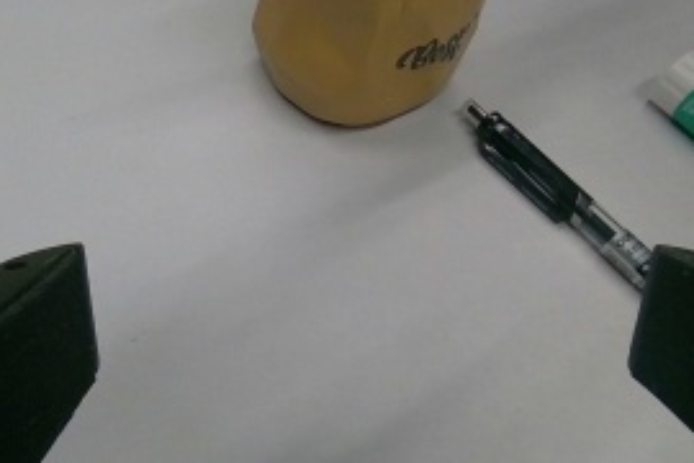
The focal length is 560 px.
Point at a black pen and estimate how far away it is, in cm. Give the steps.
Location: (512, 155)
Opposite edges: (540, 210), (570, 177)
Span in pixels = sqrt((570 - 540)^2 + (210 - 177)^2) = 45 px
Physical span ≈ 1.6 cm
Distance from the camera = focal length * physical span / span in pixels = 560 * 1.6 / 45 = 19.9 cm
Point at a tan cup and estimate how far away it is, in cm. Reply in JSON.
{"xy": [366, 16], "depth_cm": 17.3}
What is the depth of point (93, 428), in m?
0.138
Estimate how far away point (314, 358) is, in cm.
15.8
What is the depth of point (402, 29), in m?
0.177
